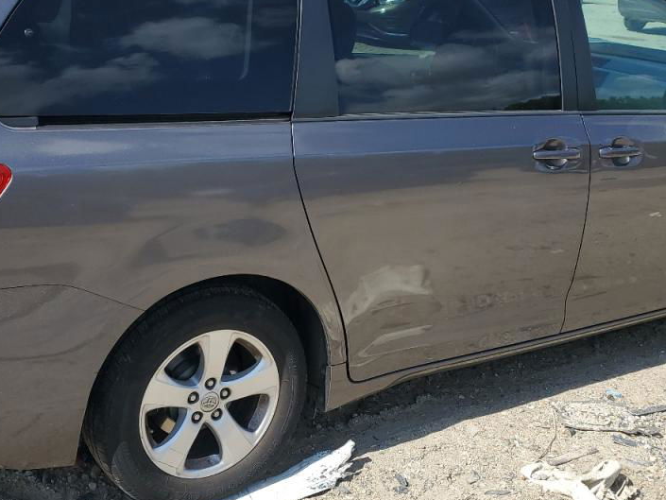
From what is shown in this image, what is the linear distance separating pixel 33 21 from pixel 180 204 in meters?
0.65

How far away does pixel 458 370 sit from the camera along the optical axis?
14.4 ft

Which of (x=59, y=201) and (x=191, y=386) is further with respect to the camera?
(x=191, y=386)

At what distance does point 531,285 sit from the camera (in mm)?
3752

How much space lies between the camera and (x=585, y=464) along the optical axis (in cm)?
370

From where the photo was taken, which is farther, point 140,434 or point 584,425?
point 584,425

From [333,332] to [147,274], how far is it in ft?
2.49

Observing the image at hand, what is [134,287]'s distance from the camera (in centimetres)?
275

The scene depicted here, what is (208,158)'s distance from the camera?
9.31 ft

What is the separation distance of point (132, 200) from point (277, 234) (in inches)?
19.4

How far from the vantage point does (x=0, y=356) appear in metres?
2.65

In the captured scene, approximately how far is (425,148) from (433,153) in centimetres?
3

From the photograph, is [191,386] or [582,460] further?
[582,460]

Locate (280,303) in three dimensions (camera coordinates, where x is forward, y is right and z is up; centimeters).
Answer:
(325, -18, -18)

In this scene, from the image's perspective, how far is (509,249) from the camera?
142 inches

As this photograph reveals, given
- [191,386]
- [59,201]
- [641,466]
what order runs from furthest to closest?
[641,466] → [191,386] → [59,201]

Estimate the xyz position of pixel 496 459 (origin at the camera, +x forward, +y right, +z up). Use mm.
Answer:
(3677, 618, -793)

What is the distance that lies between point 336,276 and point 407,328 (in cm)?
43

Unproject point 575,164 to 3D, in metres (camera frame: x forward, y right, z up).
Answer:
(3.69, 0.93, 0.33)

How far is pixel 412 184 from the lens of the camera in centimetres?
326

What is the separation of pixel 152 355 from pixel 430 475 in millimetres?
1210

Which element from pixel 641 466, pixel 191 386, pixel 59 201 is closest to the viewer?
pixel 59 201

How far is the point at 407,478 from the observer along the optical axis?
350 centimetres
